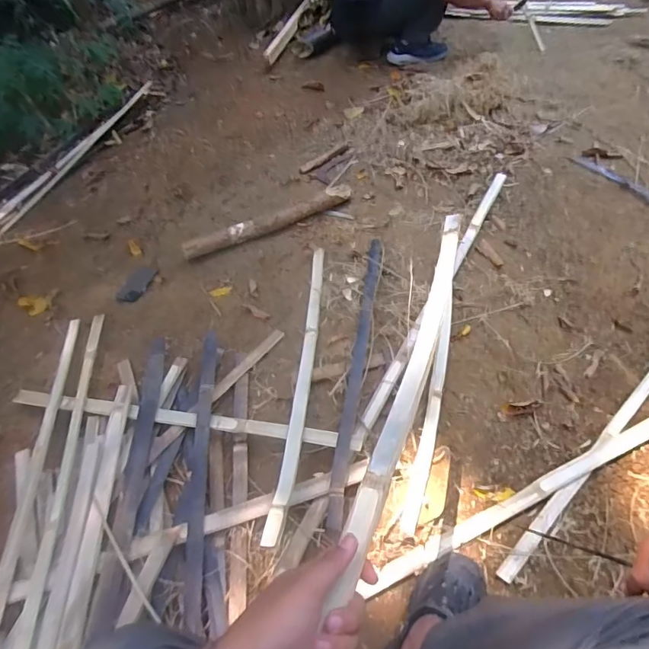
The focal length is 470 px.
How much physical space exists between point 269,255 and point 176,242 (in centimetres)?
33.0

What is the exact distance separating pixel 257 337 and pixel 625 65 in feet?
6.929

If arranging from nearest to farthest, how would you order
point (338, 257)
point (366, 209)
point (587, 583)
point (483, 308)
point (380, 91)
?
point (587, 583) < point (483, 308) < point (338, 257) < point (366, 209) < point (380, 91)

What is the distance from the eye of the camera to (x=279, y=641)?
343 millimetres

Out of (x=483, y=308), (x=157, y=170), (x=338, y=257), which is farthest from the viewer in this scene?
(x=157, y=170)

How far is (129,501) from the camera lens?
96.9cm

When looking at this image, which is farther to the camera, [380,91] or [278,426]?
[380,91]

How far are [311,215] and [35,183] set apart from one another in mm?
1092

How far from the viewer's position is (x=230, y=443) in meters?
1.081

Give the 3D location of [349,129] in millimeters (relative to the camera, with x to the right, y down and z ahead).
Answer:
(102, -785, 1911)

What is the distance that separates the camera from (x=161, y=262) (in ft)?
4.907

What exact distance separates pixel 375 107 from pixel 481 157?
557 mm

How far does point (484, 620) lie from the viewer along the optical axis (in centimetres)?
65.2

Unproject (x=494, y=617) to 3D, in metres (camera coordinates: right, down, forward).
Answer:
(0.245, 0.421, 0.646)

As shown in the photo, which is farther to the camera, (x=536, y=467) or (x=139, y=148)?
(x=139, y=148)

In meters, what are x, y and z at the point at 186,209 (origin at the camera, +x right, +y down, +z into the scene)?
(-0.487, -0.406, 1.682)

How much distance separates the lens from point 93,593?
0.867 m

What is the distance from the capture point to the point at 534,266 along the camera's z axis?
1359 millimetres

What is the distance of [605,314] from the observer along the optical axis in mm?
1265

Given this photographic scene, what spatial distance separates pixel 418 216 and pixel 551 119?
2.530ft

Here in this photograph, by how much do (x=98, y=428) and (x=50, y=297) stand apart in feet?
1.814

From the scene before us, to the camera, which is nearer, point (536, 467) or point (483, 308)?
point (536, 467)

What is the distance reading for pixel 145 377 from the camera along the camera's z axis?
1209 mm
